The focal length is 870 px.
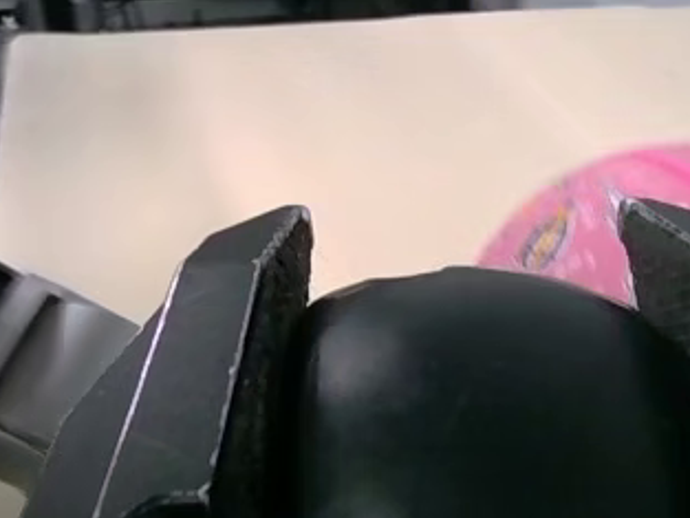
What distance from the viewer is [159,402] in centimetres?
6.5

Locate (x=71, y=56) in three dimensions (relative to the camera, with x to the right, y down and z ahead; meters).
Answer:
(-0.223, -0.165, 0.694)

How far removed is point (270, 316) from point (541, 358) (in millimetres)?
24

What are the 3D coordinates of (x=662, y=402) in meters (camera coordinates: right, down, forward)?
(0.026, 0.012, 0.072)

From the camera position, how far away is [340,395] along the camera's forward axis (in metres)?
0.07

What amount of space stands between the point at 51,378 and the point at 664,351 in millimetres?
238

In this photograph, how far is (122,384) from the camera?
6.7 cm

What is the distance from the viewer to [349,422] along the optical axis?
2.84 inches

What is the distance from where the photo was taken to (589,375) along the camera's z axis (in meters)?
0.07

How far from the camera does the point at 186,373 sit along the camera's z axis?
6.7 cm

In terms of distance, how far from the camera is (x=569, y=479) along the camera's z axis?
0.216 feet

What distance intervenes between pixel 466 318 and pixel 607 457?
0.057ft

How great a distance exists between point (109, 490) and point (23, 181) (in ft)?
1.69

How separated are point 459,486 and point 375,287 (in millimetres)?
25

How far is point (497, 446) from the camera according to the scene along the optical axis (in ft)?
0.22

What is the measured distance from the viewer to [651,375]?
7.4cm

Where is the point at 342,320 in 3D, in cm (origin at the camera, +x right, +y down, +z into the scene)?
(0.0, 0.6, 8.2)

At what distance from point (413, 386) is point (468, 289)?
0.044 feet
